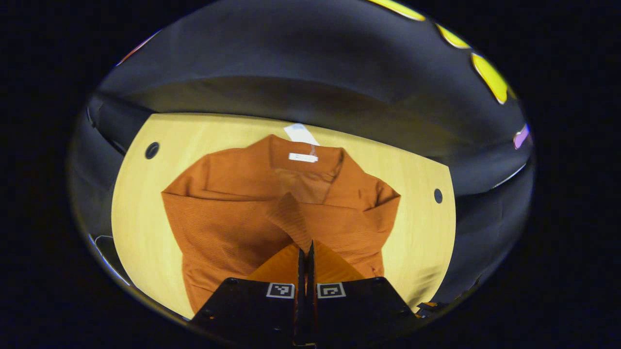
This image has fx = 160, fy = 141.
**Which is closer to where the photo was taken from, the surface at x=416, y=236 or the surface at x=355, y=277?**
The surface at x=355, y=277.

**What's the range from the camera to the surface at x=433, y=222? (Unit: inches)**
Around 13.1 inches.

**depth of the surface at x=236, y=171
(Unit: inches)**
Around 10.5 inches.

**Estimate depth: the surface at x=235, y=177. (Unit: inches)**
Around 10.3 inches.

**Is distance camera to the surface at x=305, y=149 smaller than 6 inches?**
No.

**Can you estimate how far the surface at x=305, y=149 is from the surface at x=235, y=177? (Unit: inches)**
Around 6.0 inches.

